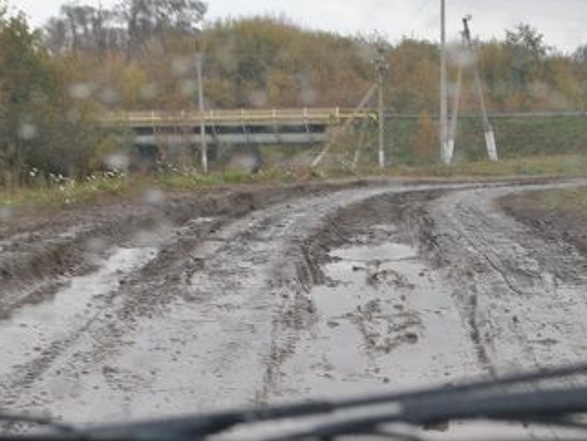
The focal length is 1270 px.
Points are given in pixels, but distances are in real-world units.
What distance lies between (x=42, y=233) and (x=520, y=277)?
8196mm

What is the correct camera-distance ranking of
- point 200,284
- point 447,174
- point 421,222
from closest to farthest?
point 200,284 → point 421,222 → point 447,174

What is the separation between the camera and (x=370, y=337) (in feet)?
31.8

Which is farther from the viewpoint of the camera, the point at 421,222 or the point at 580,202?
the point at 580,202

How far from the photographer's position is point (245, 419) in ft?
10.8

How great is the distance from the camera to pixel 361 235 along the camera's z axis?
18479 mm

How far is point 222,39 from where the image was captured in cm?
7916

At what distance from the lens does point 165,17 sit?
74.6 m

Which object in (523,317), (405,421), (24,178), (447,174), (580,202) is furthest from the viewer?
(447,174)

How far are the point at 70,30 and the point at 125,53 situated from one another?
953 centimetres

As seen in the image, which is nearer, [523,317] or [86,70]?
[523,317]

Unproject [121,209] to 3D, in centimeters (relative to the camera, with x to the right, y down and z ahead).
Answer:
(-337, -22, 2467)

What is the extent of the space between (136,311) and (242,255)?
15.3 ft

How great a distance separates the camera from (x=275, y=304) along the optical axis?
37.4 feet

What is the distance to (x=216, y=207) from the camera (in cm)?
2542

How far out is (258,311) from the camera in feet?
36.0

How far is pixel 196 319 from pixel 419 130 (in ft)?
227

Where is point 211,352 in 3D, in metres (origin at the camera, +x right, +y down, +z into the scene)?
(-0.59, 0.95, 9.11)

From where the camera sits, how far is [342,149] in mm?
72076

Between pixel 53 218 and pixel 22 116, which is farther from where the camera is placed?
pixel 22 116

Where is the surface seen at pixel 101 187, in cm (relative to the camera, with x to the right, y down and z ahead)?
(-483, -83, 3164)

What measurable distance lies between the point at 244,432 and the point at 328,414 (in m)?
0.23

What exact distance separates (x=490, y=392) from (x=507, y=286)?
940 centimetres
